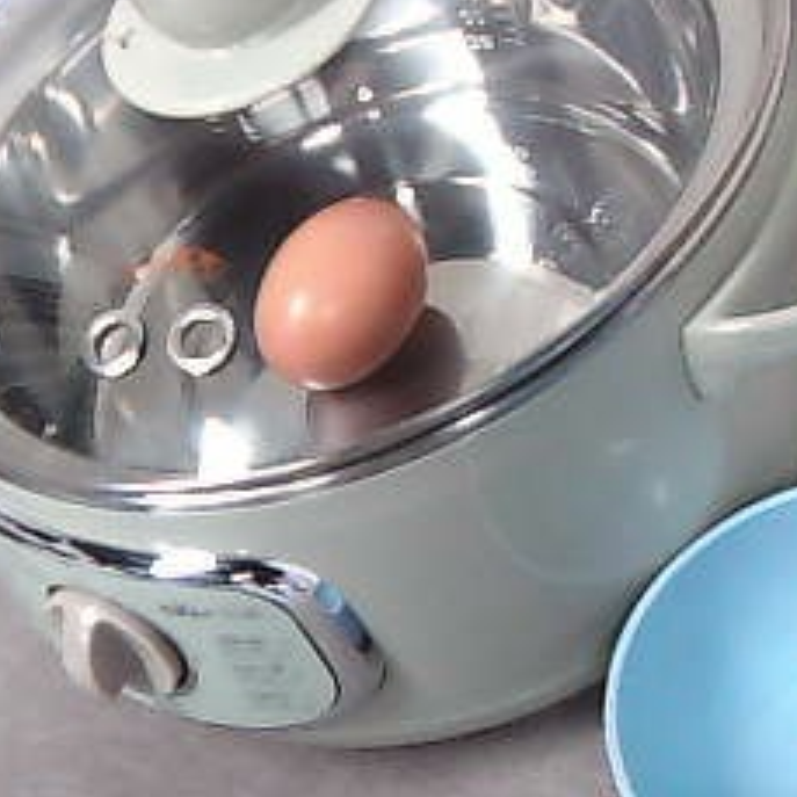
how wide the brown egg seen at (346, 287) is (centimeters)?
5.4 centimetres
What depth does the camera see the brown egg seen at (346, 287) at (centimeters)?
42.1 centimetres
